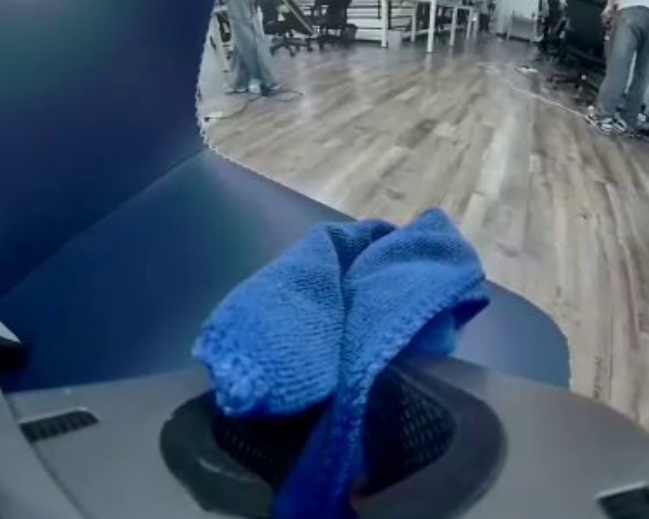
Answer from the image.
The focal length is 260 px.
farther one between the spot at (506, 366) and the spot at (201, 6): The spot at (201, 6).
closer one (the spot at (346, 37), the spot at (513, 130)): The spot at (513, 130).
the spot at (472, 187) to the spot at (513, 130) straight line: 0.718 m.
camera-to-spot at (472, 187) distance: 0.839 m.
the spot at (499, 164)–the spot at (506, 366) distance: 1.117 m.
